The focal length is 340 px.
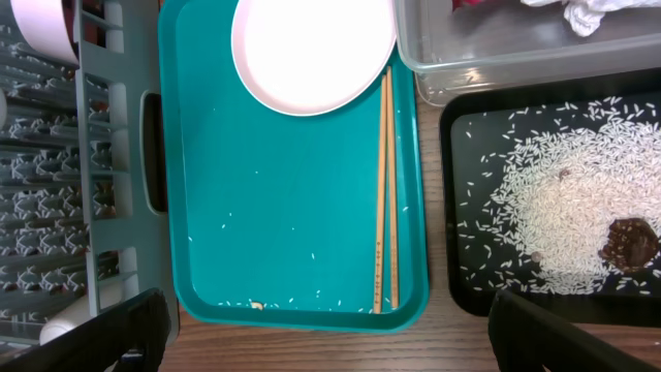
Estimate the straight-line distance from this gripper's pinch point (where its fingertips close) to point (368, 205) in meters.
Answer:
0.25

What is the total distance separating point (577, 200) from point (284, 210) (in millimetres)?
277

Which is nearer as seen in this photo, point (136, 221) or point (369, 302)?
point (369, 302)

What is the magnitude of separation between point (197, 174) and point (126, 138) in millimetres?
86

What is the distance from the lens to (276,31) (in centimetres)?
37.4

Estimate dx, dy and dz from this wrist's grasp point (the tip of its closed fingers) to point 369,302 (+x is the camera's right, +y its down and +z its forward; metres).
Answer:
(0.043, 0.086, 0.248)

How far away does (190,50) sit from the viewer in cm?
41.6

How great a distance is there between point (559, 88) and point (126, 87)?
1.435ft

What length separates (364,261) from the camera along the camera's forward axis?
13.57 inches

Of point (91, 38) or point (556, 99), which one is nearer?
point (556, 99)

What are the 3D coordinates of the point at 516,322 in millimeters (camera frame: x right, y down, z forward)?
(46, 34, 81)

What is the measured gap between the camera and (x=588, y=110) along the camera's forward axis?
0.922 feet

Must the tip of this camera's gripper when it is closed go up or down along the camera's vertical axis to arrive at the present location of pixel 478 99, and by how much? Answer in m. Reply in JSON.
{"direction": "up", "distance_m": 0.110}

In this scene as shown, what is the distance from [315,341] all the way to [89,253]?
25.3cm

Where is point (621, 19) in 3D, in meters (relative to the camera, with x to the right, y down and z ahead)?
(0.235, -0.132, 0.266)

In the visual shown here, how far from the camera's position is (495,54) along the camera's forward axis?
30.5cm

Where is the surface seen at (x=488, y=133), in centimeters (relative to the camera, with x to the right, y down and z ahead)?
(14.7, -4.7, 30.7)

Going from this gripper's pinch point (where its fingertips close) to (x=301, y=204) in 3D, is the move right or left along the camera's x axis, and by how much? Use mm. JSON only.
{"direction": "left", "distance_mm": 29}

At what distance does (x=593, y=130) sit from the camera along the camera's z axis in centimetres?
28.0

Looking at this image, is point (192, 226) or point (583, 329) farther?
point (192, 226)

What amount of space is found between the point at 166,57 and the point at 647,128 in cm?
49.6

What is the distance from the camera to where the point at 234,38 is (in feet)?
1.24

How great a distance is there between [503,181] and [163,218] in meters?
0.39

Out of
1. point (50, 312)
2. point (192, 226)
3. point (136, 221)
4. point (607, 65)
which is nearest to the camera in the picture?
point (607, 65)

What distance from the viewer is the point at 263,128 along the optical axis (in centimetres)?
38.3

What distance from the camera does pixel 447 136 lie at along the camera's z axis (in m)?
0.32

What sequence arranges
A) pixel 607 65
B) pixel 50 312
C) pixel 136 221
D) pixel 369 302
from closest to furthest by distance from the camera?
pixel 607 65
pixel 369 302
pixel 136 221
pixel 50 312
